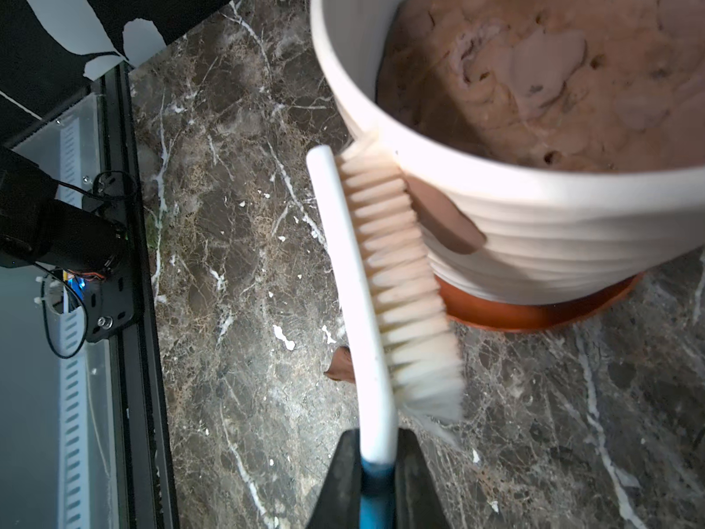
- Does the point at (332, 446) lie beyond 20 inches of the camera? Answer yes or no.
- No
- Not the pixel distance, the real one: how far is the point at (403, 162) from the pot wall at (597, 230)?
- 2.3 inches
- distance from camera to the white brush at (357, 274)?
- 3.4 inches
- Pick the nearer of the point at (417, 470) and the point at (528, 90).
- The point at (417, 470)
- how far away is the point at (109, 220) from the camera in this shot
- 15.1 inches
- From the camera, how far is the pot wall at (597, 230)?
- 3.0 inches
